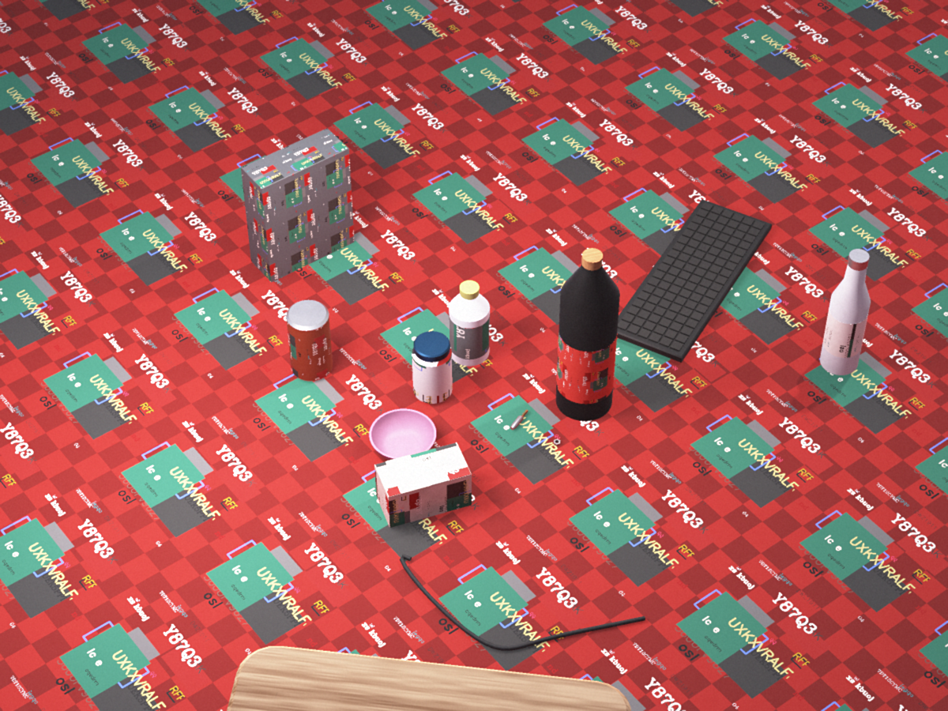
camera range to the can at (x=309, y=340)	3.1 metres
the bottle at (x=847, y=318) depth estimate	3.1 metres
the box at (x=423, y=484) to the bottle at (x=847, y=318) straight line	0.7 metres
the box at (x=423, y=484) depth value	2.9 metres
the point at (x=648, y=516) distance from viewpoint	3.0 metres
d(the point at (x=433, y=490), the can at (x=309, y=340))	0.3 metres
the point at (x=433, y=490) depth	2.9 metres
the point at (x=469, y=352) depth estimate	3.2 metres
